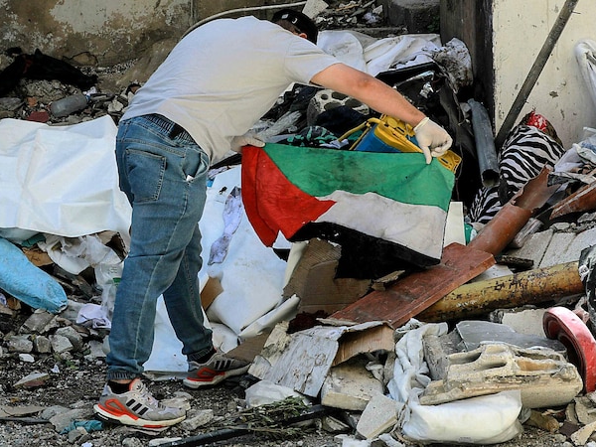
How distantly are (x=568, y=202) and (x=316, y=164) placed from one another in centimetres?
175

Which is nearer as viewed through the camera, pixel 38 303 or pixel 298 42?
pixel 298 42

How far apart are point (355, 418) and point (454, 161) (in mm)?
2509

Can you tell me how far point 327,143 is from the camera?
453 inches

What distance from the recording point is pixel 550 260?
9.79 m

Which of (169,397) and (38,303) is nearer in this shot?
(169,397)

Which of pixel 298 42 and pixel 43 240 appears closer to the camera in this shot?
pixel 298 42

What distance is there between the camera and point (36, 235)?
38.0ft

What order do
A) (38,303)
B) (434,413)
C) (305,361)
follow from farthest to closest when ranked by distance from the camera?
(38,303)
(305,361)
(434,413)

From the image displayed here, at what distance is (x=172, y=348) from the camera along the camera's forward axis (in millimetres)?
9559

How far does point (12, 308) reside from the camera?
36.2ft

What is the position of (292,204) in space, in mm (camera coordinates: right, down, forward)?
(-26, -90, 9258)

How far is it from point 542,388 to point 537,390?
0.02 meters

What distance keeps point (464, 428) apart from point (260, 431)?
40.2 inches

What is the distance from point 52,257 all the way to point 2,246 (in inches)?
12.9

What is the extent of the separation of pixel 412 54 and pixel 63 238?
12.7ft

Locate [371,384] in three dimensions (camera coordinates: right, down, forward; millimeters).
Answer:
(295, 652, 8010)

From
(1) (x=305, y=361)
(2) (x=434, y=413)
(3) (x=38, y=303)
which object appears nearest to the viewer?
(2) (x=434, y=413)

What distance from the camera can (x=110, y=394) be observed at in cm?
791

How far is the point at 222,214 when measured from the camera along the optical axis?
11.5 m

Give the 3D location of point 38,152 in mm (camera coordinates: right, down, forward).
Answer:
(-1580, -432, 12052)

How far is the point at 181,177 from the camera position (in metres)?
7.89

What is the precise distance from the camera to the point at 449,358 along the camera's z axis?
24.5 ft
